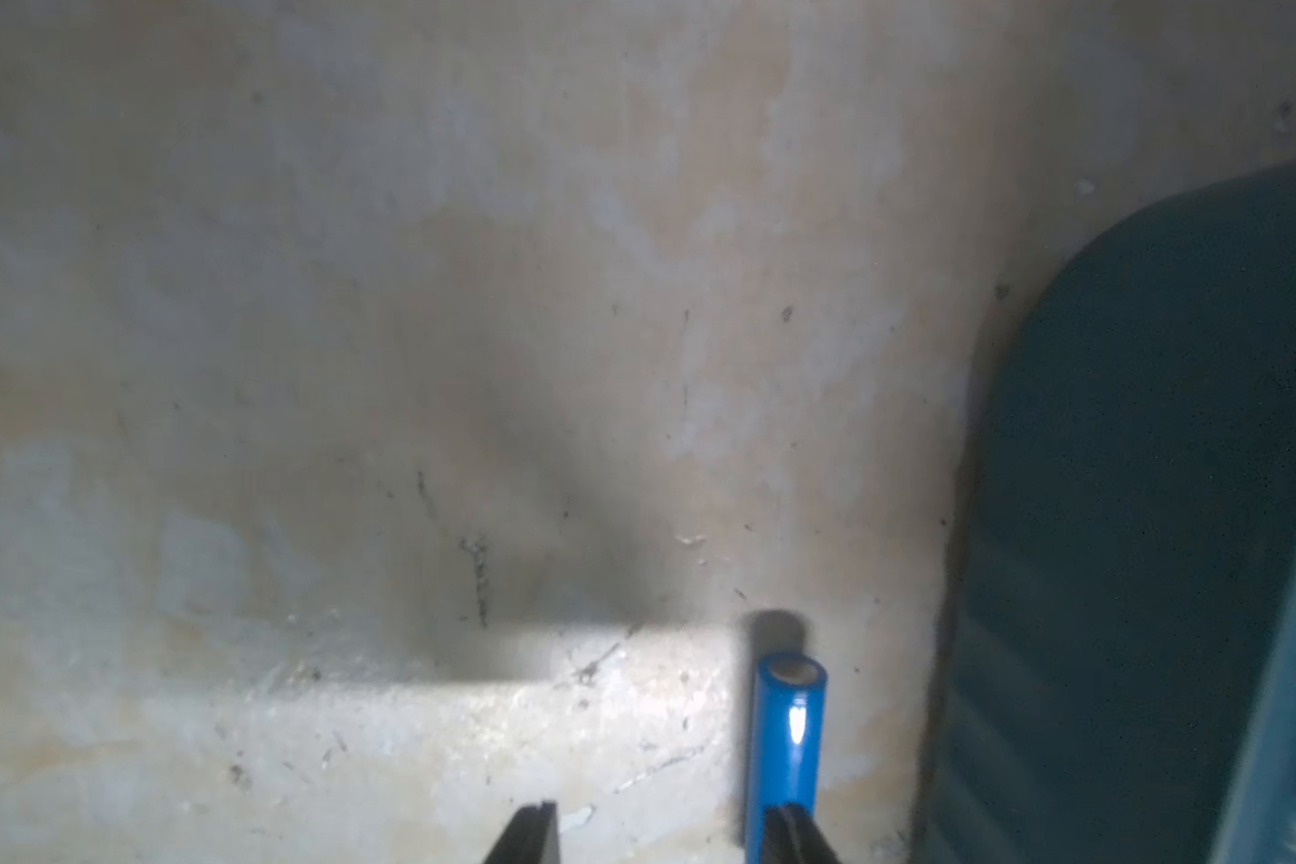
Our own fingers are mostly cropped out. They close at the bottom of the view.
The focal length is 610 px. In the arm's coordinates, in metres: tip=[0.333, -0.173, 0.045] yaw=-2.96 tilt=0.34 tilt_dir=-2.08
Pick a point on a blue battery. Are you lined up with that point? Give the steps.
Blue battery: pixel (789, 735)
Spot straight below the gripper: (647, 720)
Offset right in the picture ~ 0.025 m
Offset up in the picture ~ 0.000 m
Picture right, in the arm's axes = (cos(yaw), sin(yaw)) = (cos(-2.96), sin(-2.96)) = (-0.984, -0.181)
Picture up, in the arm's axes = (-sin(yaw), cos(yaw)) = (0.181, -0.984)
Move = offset right * picture right + offset up * picture up = 0.025 * (-0.984, -0.181) + 0.000 * (0.181, -0.984) = (-0.025, -0.005) m
Target = tip + move = (0.333, -0.173) + (-0.025, -0.005) = (0.308, -0.178) m
Length of the move = sqrt((-0.025)**2 + (-0.005)**2) = 0.025 m
Lined up (within 0.02 m)? 0.025 >= 0.02, so no
